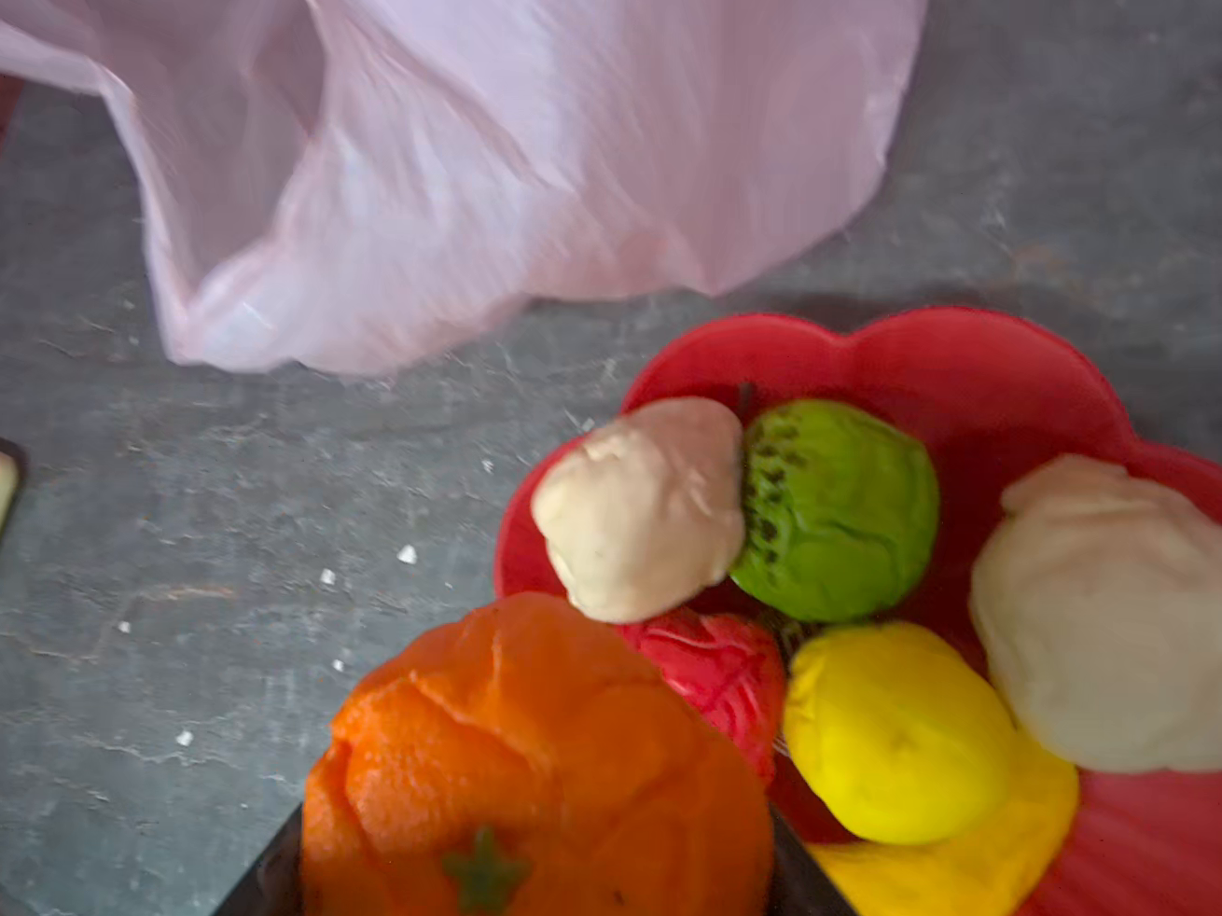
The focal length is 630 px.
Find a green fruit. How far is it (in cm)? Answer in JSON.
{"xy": [840, 481], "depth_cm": 20.1}
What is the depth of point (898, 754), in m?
0.182
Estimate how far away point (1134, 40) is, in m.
0.264
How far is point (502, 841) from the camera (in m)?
0.074
